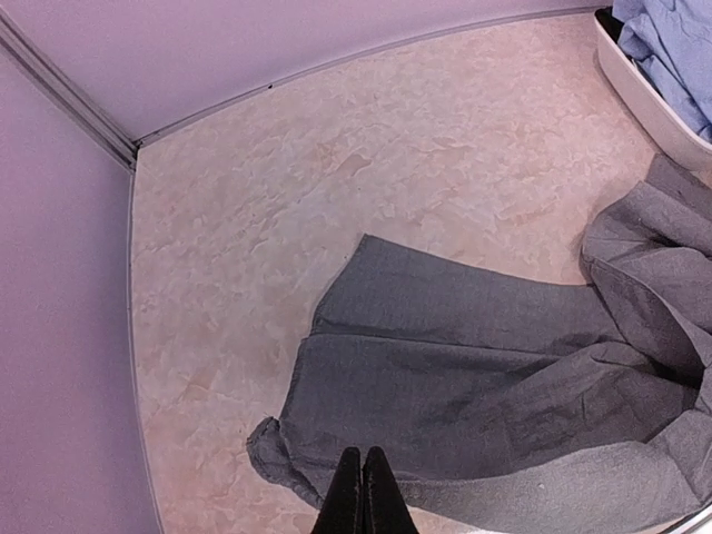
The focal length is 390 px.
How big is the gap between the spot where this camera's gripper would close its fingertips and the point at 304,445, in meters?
0.29

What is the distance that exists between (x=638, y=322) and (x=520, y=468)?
0.586ft

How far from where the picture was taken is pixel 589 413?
11.92 inches

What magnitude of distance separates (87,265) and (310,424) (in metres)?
0.36

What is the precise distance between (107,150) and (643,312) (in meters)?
0.76

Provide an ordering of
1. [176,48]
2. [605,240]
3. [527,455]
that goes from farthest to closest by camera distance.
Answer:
[176,48] > [605,240] > [527,455]

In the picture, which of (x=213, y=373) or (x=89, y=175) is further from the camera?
(x=89, y=175)

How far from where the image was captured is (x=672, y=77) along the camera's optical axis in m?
0.33

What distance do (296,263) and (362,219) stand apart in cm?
8.6

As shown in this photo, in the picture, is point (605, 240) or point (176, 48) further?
point (176, 48)

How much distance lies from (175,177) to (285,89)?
207 millimetres

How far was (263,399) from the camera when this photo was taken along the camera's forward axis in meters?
0.38

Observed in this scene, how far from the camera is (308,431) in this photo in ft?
1.18

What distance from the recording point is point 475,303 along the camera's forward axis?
373 millimetres

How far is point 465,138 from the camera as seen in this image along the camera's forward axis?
444 mm

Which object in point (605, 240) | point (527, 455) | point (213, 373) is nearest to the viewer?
point (527, 455)

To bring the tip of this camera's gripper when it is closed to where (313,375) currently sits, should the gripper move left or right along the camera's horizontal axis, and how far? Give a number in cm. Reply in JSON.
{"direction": "left", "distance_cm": 4.5}

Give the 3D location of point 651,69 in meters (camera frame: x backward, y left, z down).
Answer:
(-0.339, -0.357, -0.240)

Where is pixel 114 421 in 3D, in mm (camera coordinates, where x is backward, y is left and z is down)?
(-400, 303, 191)

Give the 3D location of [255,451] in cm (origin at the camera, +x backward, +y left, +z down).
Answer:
(-35.8, 10.3, 18.5)

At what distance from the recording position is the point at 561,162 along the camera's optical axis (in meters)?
0.41

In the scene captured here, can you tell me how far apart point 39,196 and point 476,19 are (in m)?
0.68

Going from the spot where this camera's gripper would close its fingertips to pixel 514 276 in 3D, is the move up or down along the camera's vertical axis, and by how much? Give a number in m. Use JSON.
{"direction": "up", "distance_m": 0.042}

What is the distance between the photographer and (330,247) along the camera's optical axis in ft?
1.40

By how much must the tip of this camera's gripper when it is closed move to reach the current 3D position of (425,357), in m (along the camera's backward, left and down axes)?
(-0.266, -0.063, 0.034)

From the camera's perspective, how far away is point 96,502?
315 millimetres
